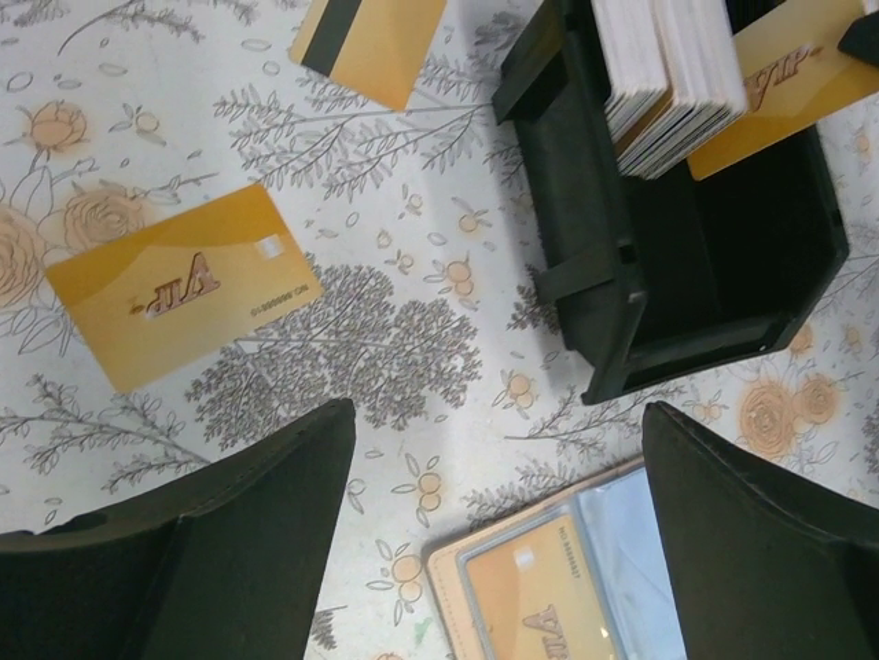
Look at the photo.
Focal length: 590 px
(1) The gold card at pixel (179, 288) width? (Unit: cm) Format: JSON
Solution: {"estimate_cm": 5.4}
